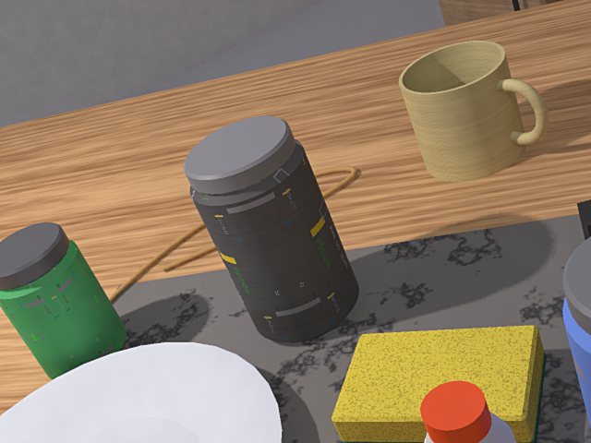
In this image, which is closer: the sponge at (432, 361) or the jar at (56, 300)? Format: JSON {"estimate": "sponge"}
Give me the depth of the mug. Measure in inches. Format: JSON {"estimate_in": 27.0}
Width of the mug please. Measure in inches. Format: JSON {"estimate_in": 4.1}
